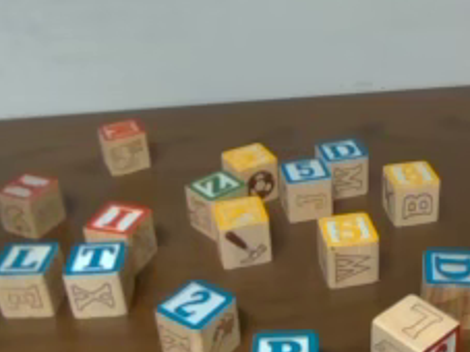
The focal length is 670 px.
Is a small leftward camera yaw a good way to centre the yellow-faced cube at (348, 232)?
no
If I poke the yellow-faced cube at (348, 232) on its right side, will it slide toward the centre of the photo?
yes
